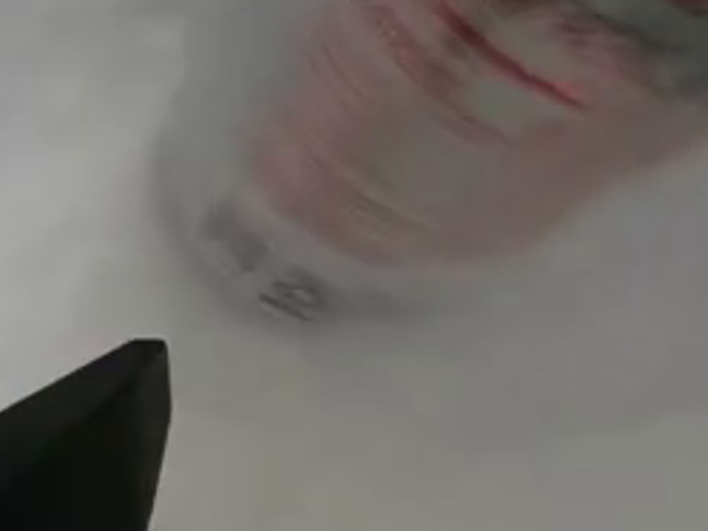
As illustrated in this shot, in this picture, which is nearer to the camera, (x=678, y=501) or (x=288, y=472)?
(x=288, y=472)

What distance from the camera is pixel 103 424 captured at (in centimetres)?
8.6

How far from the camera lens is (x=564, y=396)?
0.668 ft

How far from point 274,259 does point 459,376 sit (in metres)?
0.053

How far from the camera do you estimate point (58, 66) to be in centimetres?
17.8

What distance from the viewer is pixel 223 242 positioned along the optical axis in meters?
0.168

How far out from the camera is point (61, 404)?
0.283ft

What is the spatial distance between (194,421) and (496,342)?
6.8 cm

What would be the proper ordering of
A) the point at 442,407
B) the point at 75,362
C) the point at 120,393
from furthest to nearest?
the point at 442,407 > the point at 75,362 > the point at 120,393

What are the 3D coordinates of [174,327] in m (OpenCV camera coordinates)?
(-0.033, 0.011, 0.172)

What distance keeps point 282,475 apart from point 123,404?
8.6 cm

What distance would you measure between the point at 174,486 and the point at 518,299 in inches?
3.39

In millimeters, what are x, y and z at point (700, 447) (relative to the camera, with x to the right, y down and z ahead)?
(80, 42, 215)

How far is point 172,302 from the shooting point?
17.3cm

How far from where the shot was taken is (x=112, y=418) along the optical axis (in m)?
0.087

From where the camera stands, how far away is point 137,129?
181 mm

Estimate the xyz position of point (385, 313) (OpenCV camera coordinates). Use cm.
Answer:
(0.6, 1.0, 19.1)

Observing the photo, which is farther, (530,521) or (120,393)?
(530,521)

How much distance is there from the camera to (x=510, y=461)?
19.3 centimetres

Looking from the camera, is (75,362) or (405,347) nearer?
(75,362)

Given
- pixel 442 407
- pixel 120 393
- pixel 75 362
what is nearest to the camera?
pixel 120 393

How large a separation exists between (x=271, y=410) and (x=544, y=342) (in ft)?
0.217

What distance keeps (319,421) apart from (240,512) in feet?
0.075
